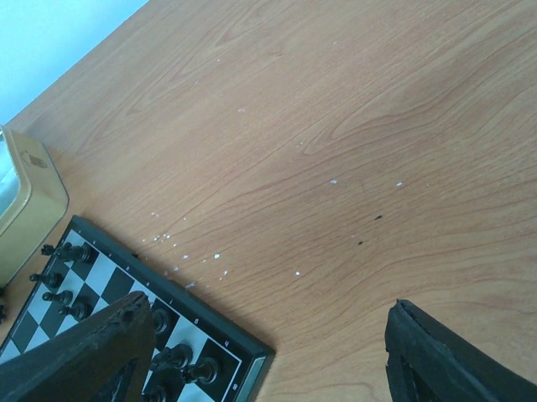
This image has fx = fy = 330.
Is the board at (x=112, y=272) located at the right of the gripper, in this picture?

nope

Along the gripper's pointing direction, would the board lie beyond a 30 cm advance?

nope

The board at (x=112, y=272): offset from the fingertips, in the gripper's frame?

15.0 cm to the left, 13.1 cm down, 16.9 cm forward

